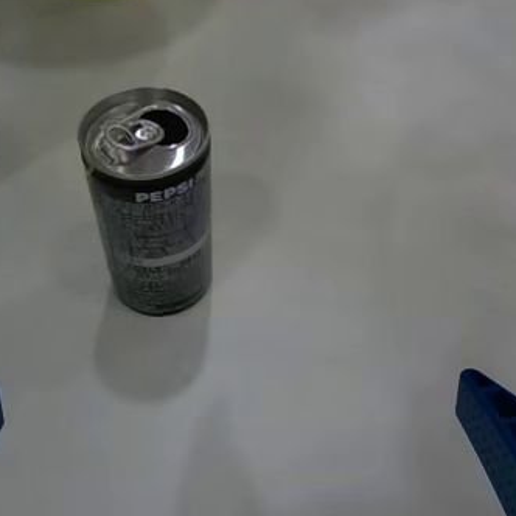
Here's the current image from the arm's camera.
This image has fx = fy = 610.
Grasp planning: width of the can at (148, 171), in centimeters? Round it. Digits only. 5
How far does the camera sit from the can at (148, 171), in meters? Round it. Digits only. 0.23
